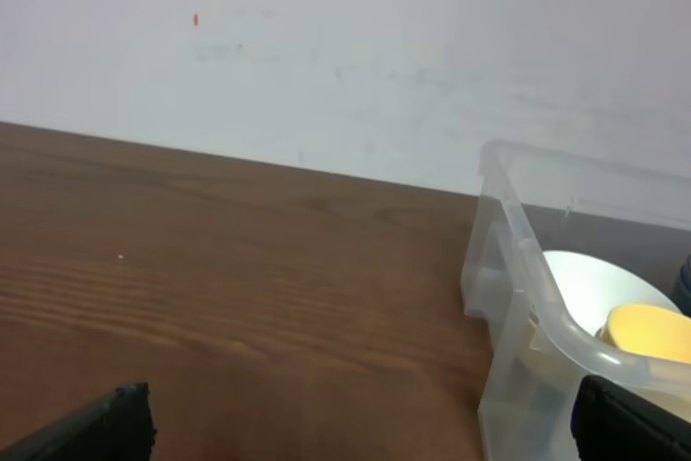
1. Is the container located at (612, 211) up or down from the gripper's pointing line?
Down.
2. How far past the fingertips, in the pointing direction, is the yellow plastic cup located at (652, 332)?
135 mm.
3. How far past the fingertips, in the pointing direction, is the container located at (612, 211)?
317 mm.
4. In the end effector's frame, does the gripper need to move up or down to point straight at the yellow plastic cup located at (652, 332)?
Down.
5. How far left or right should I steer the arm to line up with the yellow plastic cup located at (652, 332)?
Right: 173 mm.
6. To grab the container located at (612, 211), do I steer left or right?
Right.
